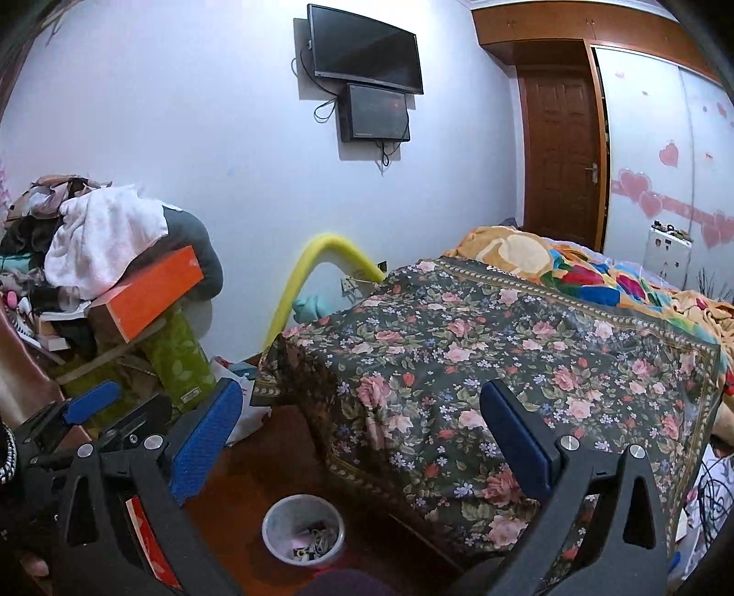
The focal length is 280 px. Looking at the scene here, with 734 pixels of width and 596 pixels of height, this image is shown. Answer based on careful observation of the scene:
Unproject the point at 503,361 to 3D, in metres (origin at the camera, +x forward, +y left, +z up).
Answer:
(0.504, -0.291, -0.116)

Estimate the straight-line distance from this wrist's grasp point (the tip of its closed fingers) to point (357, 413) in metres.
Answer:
0.355

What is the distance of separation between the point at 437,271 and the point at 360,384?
49.3 centimetres

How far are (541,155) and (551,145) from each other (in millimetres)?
171

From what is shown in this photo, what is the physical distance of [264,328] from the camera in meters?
1.250

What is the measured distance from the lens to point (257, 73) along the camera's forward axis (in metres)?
0.822

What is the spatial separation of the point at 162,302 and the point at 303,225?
2.694 ft

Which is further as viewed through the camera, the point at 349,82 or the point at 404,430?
the point at 349,82

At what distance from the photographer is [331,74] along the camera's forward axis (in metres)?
0.930

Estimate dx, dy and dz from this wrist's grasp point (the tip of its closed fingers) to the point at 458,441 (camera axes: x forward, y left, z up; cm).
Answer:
(24.1, -15.0, -17.2)

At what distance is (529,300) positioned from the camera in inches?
24.61

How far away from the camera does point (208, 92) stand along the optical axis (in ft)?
2.443

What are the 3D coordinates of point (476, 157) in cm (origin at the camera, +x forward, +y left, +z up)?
(188.7, -93.8, 115.3)

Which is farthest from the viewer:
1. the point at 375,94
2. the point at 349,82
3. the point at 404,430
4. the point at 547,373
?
the point at 375,94

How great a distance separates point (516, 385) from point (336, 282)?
1.088 metres

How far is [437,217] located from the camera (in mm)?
1785

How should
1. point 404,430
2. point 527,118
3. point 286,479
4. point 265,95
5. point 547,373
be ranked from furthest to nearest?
point 527,118, point 265,95, point 286,479, point 547,373, point 404,430

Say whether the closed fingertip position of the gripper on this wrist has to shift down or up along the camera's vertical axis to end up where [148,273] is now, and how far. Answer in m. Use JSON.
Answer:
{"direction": "up", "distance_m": 0.096}

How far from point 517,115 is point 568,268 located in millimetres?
2402

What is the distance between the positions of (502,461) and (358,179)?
1319 mm

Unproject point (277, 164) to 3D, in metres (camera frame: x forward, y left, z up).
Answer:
(1.046, 0.337, 0.578)

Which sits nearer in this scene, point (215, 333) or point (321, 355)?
point (321, 355)

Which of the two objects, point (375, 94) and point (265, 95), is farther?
point (375, 94)

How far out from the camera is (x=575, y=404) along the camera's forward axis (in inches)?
14.23

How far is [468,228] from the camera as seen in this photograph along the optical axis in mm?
2065

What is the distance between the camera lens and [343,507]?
2.221 ft

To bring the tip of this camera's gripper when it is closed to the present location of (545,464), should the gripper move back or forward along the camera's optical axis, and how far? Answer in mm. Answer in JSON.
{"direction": "back", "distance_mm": 64}
